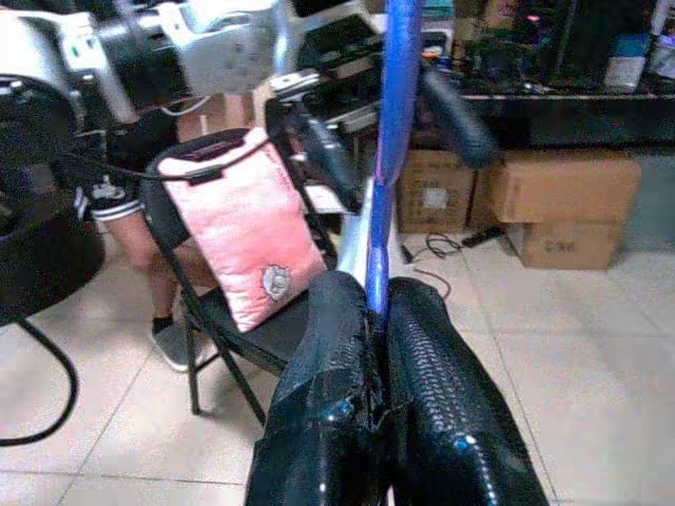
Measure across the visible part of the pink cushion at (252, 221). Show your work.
Real size ≈ 23.6 cm
Opposite edges: (200, 248), (300, 197)
Size in pixels = √((300 - 200)² + (248 - 197)²) = 112 px
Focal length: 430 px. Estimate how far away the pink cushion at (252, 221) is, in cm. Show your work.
Distance = focal length × real size / size in pixels = 430 × 23.6 / 112 = 90.6 cm
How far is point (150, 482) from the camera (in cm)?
97.1
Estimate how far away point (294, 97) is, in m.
0.23
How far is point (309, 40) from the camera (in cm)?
23.3
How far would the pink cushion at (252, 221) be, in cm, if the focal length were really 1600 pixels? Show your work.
Distance = focal length × real size / size in pixels = 1600 × 23.6 / 112 = 337.1 cm
